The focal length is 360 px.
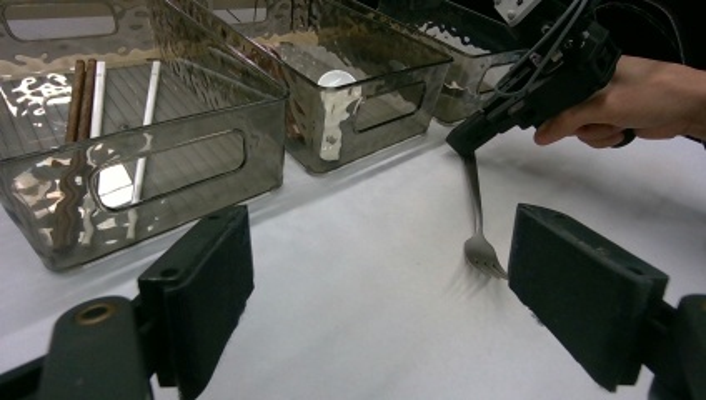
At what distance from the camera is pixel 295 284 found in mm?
216

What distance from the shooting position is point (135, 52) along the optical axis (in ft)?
1.255

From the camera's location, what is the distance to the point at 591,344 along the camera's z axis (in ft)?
0.247

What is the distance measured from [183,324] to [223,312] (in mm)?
15

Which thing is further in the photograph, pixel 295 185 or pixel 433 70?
pixel 433 70

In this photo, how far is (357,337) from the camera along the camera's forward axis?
0.197 m

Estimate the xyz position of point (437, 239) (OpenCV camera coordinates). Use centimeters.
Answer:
(6.1, 2.8, 26.3)

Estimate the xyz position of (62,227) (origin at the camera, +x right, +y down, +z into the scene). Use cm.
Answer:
(-14.5, 1.4, 17.9)

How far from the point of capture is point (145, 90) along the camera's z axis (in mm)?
347

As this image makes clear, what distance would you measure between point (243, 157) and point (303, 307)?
0.102 meters

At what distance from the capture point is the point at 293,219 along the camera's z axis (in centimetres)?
25.6

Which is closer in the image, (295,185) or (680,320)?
(680,320)

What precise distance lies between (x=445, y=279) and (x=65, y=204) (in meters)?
0.215

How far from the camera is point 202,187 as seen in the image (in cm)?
22.3

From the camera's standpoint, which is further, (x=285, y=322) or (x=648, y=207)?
(x=648, y=207)

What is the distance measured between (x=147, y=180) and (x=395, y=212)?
18.3 cm

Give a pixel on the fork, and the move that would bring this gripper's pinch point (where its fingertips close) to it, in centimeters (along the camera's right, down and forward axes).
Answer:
[478, 225], offset (8.8, 1.2, 16.6)

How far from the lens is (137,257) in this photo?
0.212 metres
